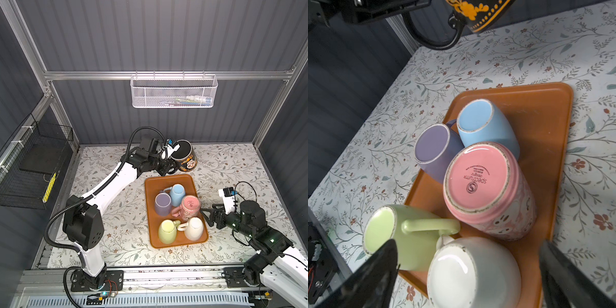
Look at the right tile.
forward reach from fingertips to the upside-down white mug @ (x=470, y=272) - 27 mm.
